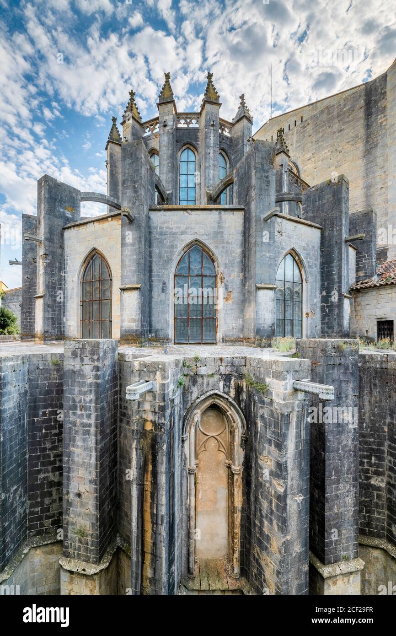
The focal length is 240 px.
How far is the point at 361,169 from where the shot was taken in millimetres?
16797

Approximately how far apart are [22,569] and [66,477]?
2267 mm

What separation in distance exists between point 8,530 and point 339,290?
1328 centimetres

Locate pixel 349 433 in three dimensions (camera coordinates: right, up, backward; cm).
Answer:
(326, -248, -509)

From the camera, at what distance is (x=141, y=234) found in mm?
9180

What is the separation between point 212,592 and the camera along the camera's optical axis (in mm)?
4848

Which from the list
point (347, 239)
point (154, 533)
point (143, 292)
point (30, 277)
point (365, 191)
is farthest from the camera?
point (365, 191)

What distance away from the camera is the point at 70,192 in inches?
454

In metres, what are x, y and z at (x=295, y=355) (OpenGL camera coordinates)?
(2.47, -0.96, -6.00)

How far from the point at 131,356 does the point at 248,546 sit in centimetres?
477

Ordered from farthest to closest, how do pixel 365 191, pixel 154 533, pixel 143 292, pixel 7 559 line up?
pixel 365 191, pixel 143 292, pixel 7 559, pixel 154 533

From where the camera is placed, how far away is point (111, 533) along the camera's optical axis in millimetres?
5363

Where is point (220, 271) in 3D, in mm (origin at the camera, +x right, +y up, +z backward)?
(962, 1992, -10062)

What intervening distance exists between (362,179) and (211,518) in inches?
846

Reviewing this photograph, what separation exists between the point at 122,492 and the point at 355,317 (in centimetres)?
1306

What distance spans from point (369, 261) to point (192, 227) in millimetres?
9897

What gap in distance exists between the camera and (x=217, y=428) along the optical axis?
17.9 ft

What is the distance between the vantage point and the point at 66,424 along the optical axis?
5.09 meters

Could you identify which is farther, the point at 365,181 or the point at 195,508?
the point at 365,181

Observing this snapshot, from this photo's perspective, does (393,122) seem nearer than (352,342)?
No

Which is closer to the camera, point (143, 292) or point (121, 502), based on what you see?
point (121, 502)

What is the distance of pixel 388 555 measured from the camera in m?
5.50

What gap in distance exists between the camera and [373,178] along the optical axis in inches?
637
